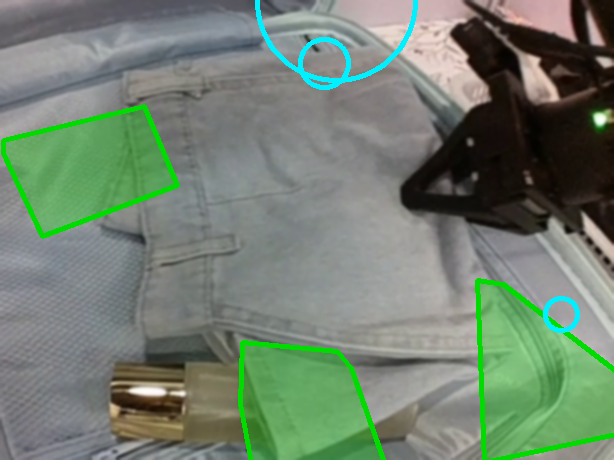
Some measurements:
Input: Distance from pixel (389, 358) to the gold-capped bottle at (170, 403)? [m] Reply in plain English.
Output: 0.114 m or so.
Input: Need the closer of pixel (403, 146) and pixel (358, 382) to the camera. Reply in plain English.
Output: Should be pixel (358, 382).
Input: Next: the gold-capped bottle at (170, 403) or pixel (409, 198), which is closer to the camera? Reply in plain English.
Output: The closer one is the gold-capped bottle at (170, 403).
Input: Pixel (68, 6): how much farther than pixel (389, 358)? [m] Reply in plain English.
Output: 0.134 m, approximately.
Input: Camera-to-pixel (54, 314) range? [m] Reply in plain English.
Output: About 0.244 m from the camera.
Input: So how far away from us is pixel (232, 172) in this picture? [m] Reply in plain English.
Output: Depth: 0.285 m.
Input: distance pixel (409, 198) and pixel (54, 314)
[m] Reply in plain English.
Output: Close to 0.223 m.
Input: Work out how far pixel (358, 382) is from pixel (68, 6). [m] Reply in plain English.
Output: Roughly 0.407 m in a straight line.
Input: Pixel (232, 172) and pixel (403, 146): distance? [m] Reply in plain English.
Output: About 0.117 m, straight-line.
